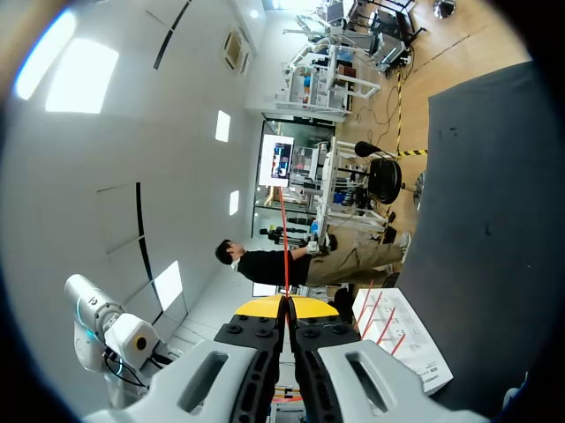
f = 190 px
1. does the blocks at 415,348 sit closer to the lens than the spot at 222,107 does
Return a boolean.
true
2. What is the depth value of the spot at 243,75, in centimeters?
334.1
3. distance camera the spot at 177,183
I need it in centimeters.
224.6
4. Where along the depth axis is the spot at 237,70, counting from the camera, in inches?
118.4
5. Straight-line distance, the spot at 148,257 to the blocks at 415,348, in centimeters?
248.7
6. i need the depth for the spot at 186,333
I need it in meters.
2.283
